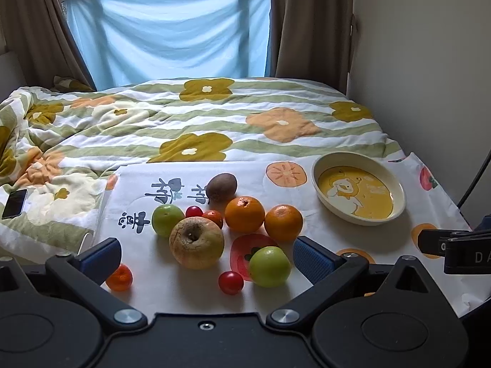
To place the kiwi at the black phone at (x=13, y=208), the robot would have to move it horizontally to the left in the image.
the depth move for the black phone to reach the kiwi, relative to the camera, is closer
